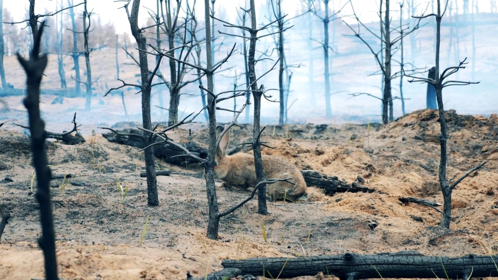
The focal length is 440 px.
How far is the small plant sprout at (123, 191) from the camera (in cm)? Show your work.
Opposite edges: (117, 181), (121, 204)
Physical span ≈ 33.7 cm
Apparent span = √((121 − 117)² + (204 − 181)²) = 23 px
Depth = focal length × physical span ÷ apparent span = 440 × 33.7 ÷ 23 = 644.7 cm
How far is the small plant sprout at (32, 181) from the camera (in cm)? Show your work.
Opposite edges: (34, 168), (30, 192)
Physical span ≈ 35.2 cm
Apparent span = √((34 − 30)² + (192 − 168)²) = 24 px
Depth = focal length × physical span ÷ apparent span = 440 × 35.2 ÷ 24 = 645.3 cm
